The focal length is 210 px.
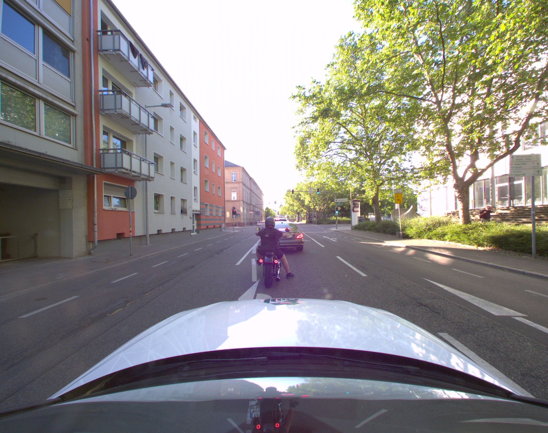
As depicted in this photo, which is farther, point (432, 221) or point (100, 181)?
point (432, 221)

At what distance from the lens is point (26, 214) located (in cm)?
933

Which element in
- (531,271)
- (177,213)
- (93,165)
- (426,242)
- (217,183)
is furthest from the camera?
(217,183)

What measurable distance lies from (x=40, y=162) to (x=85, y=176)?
221 centimetres

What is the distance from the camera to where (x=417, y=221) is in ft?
46.3

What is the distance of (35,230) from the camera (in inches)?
367

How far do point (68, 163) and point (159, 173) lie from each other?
25.5 ft

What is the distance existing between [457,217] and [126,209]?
19.7m

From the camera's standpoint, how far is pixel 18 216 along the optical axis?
9.32 m

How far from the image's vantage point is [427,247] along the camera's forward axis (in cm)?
1009

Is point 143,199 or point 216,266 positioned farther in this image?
point 143,199

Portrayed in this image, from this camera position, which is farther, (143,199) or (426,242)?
(143,199)

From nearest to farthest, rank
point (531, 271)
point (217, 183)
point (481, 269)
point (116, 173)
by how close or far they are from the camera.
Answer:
1. point (531, 271)
2. point (481, 269)
3. point (116, 173)
4. point (217, 183)

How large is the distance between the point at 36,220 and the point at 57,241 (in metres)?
1.32

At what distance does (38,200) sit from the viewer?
30.5 feet

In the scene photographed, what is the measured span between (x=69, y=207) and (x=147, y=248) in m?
4.01

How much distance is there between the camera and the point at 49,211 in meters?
9.28

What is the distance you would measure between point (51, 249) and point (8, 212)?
2.47 meters

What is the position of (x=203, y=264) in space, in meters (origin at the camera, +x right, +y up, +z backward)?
(-2.54, -1.71, -7.75)

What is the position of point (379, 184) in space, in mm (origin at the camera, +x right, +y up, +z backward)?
(10387, 3109, -20582)

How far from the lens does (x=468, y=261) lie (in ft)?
24.5

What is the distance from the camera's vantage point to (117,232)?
1112 cm

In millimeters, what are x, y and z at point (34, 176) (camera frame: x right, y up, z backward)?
(-9011, 1467, -8187)
